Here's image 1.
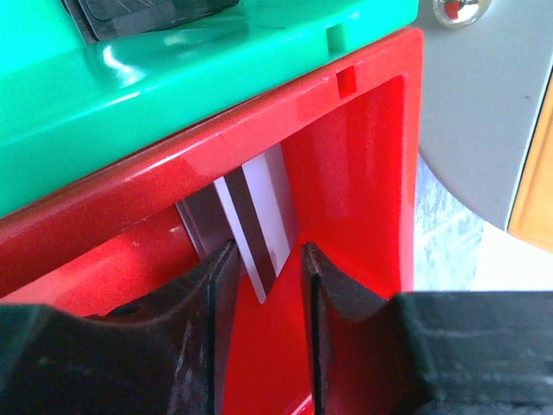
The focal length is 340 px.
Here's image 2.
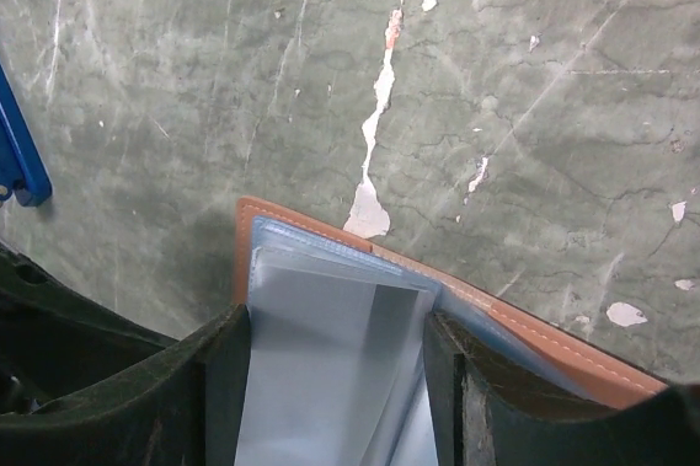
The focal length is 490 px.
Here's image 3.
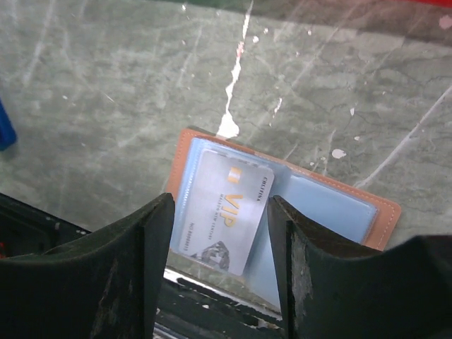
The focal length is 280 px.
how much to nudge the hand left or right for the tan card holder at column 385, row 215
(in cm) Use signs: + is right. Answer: +10.6
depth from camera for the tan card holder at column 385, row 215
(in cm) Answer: 18.4
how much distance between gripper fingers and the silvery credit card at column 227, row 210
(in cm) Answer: 5.6
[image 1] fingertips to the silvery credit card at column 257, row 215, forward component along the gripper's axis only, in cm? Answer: 1.7
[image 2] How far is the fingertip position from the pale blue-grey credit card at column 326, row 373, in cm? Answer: 2.5
